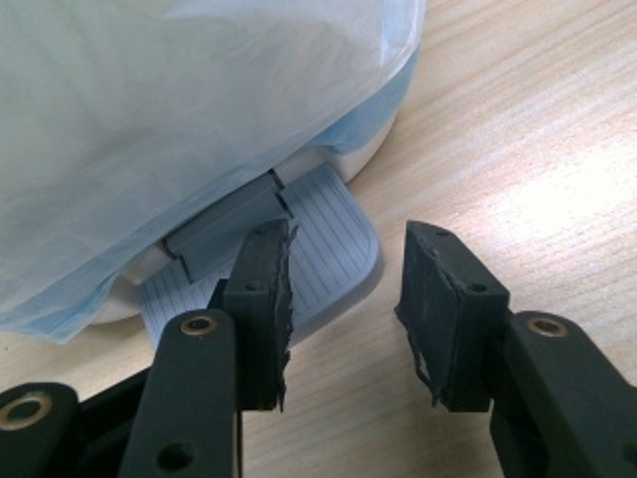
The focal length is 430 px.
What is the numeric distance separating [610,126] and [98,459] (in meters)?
0.138

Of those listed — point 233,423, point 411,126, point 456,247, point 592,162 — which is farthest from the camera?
point 411,126

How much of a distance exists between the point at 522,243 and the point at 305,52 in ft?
0.236

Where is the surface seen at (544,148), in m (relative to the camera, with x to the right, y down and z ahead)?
(0.063, -0.025, 0.121)

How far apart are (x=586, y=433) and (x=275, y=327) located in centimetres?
4.5

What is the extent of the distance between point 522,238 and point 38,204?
111 mm

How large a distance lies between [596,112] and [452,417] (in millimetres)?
93

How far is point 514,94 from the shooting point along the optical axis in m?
0.135

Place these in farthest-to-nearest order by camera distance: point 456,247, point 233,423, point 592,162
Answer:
point 592,162 > point 456,247 > point 233,423

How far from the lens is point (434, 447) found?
9.3cm

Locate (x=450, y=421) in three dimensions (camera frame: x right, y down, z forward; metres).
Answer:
(0.029, 0.040, 0.095)

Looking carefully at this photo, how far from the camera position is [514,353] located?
0.063 m

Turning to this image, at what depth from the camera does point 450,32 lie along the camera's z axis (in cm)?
15.9

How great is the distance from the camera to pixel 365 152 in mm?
128

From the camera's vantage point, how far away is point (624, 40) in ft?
0.427

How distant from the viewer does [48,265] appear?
9.9 centimetres

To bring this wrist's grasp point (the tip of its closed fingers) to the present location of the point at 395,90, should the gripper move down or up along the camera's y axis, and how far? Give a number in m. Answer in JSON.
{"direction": "up", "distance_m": 0.047}

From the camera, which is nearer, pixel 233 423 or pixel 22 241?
pixel 233 423

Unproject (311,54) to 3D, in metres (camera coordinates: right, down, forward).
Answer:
(-0.001, -0.033, 0.076)

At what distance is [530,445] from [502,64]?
12.2 centimetres

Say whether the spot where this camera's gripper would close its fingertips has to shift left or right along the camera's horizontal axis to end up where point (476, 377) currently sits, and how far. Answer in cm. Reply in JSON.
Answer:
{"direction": "right", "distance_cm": 1.9}

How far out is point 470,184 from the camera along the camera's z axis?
123 millimetres

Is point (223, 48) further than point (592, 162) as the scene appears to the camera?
No

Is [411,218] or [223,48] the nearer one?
[223,48]

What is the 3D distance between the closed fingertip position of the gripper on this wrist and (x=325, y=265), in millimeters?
6

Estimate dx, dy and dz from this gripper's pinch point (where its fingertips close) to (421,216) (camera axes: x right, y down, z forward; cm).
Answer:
(2.1, -1.4, 1.0)

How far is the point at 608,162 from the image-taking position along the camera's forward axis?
11.2 centimetres
